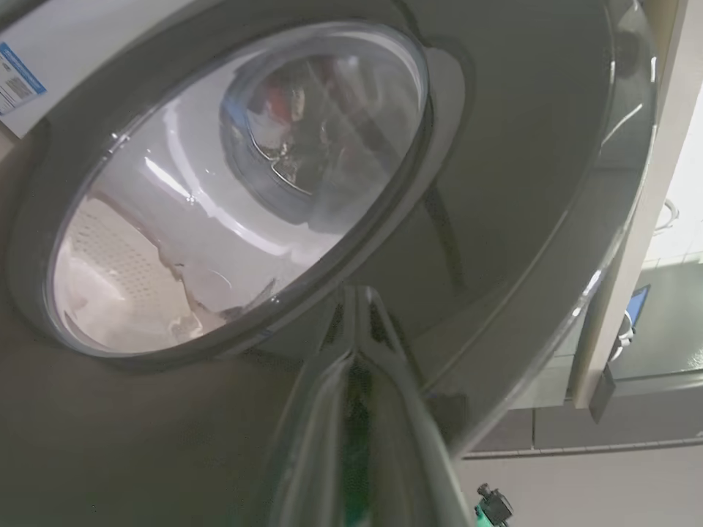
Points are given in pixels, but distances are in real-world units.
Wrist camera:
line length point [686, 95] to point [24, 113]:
94.6 centimeters.
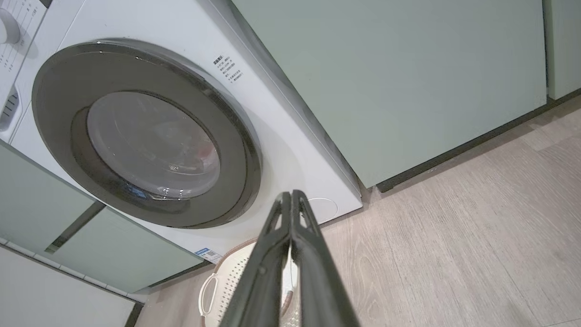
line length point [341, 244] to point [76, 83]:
69.7 centimeters.
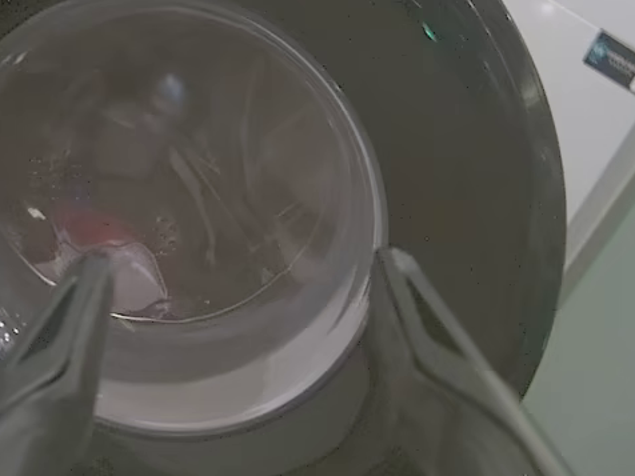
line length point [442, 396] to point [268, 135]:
39.3 centimeters.
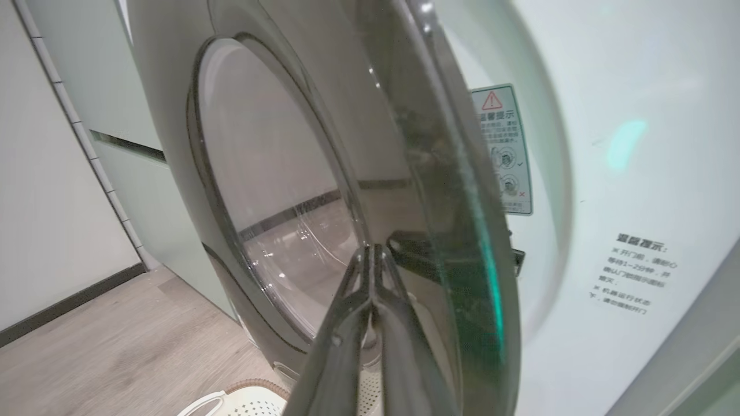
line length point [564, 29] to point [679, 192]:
9.0 centimeters.
